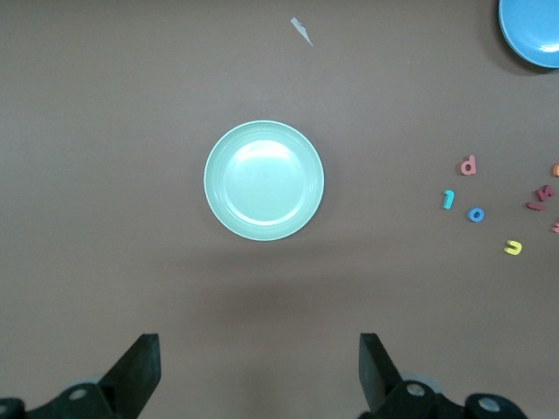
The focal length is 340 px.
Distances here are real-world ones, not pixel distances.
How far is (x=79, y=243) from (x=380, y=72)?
59.4cm

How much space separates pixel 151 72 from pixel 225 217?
0.269m

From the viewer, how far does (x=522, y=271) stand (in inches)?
23.92

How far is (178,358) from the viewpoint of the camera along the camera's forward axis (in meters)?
0.619

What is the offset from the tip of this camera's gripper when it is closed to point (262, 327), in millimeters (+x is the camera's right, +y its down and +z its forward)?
(-26, 146, 449)

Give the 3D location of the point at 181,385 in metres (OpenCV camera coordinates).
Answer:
(-0.188, 0.321, 0.626)

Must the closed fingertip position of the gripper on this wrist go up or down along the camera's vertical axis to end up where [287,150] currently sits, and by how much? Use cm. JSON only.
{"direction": "up", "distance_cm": 16.8}

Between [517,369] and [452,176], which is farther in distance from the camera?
[517,369]

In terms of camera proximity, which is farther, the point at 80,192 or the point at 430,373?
the point at 430,373

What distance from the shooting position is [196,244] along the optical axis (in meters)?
0.594

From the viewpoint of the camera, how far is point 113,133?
56.8cm

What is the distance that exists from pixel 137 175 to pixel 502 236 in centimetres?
65.0

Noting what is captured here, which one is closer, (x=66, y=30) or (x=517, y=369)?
(x=66, y=30)

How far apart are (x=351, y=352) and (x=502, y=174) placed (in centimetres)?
41.6

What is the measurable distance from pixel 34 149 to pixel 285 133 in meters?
0.426

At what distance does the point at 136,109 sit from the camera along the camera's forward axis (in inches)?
22.19

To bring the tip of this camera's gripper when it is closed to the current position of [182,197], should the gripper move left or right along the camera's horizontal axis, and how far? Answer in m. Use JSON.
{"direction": "left", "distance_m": 0.161}

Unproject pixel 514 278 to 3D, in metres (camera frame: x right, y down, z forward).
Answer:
(0.421, 0.119, 0.609)

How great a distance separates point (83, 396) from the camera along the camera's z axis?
0.333ft

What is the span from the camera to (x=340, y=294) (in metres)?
0.608

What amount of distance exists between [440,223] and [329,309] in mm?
249

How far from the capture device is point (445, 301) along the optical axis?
613 millimetres

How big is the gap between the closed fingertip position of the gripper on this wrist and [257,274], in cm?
44.1

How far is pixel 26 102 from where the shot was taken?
0.560 m

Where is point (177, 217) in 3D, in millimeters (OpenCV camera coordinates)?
(-181, 8, 587)
